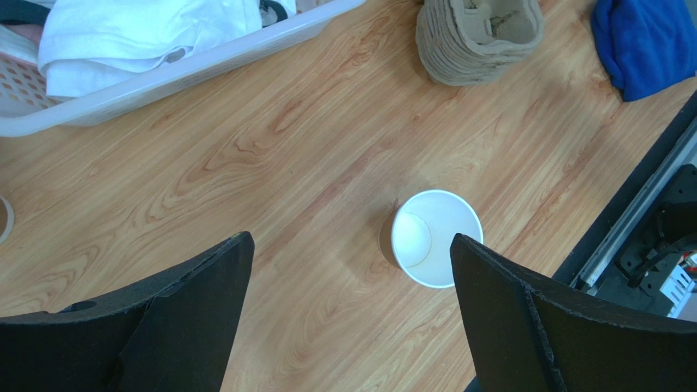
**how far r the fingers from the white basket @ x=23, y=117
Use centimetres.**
Approx. 26.5 cm.

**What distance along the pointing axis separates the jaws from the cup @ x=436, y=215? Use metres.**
Approx. 0.147 m.

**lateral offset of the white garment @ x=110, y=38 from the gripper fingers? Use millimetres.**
201 mm left.

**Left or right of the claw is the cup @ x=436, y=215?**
Right.

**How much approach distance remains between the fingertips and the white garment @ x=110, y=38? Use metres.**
Approx. 0.202 m.

